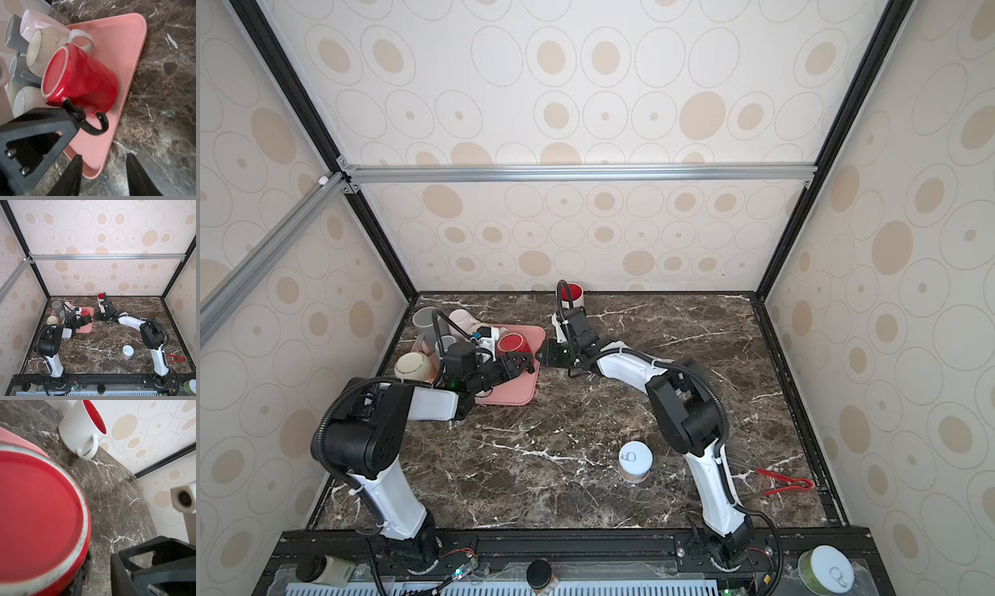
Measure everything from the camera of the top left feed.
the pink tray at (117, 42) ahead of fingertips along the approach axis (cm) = 15.9
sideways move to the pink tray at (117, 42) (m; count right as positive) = 0.026
